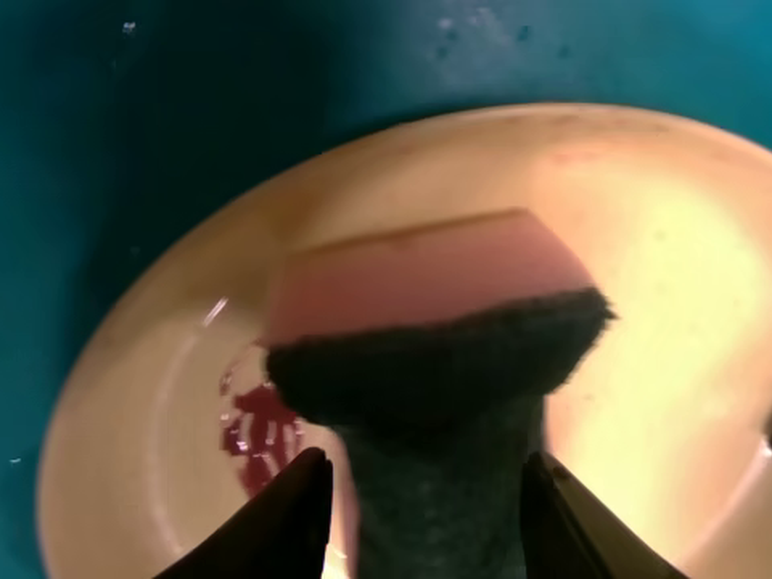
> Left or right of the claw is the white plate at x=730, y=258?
right
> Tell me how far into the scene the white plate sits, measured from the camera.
4.5 inches
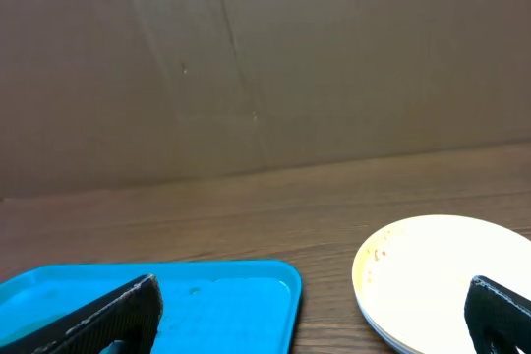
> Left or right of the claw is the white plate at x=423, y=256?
right
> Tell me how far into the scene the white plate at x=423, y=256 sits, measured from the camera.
13.5 inches
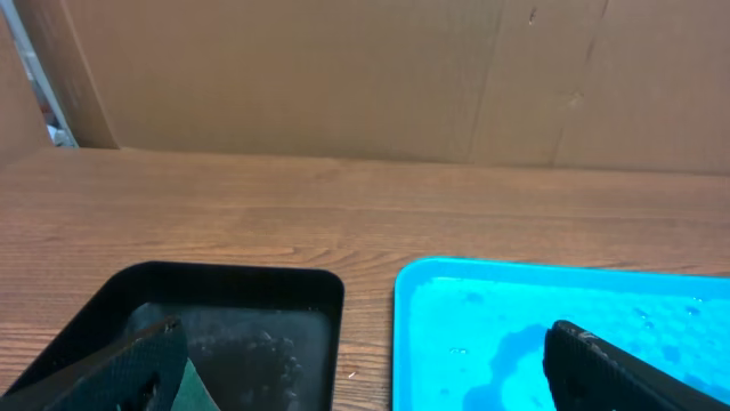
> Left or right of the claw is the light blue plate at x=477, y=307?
right
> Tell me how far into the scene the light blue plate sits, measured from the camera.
13.1 inches
